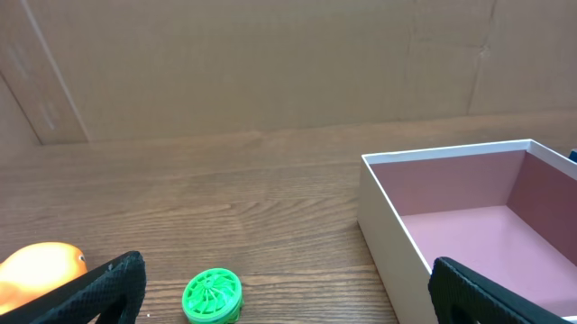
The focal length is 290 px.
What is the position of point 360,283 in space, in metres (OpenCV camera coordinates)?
(0.067, 0.115, 0.279)

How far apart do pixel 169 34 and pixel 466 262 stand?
0.548 m

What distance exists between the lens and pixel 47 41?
0.505 meters

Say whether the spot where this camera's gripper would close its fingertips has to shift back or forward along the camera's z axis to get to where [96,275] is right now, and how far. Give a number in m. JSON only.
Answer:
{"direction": "back", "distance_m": 0.022}

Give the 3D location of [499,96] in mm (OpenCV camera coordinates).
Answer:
(426, -135, 589)

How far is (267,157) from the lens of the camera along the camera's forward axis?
50.4 cm

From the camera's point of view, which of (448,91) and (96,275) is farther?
(448,91)

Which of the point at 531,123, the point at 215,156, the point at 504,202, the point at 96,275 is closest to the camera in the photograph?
the point at 96,275

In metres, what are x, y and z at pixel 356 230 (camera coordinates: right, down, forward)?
(0.078, 0.079, 0.340)

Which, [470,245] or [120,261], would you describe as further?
[470,245]

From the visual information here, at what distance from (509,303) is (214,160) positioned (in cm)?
47.7

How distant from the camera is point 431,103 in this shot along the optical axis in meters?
0.591

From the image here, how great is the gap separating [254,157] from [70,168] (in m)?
0.326

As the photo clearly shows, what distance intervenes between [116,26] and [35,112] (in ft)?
0.830

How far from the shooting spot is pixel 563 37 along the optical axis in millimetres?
536

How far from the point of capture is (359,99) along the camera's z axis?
0.580 m

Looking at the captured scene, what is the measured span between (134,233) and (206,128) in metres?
0.288

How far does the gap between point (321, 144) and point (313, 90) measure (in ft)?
0.372

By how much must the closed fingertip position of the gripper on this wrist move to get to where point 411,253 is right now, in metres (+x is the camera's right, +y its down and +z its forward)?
(0.085, 0.029, 0.106)

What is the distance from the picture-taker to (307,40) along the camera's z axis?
1.708 ft

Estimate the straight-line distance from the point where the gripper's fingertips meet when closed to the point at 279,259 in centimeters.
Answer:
22.5

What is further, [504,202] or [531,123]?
[531,123]

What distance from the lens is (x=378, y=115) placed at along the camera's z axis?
600 mm

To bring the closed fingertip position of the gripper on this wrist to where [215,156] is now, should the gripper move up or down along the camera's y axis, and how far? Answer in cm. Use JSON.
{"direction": "up", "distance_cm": 4.6}

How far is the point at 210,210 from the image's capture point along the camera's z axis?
0.388m

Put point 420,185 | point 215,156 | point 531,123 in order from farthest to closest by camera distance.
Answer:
1. point 531,123
2. point 215,156
3. point 420,185

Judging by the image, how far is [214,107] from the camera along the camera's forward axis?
576 millimetres
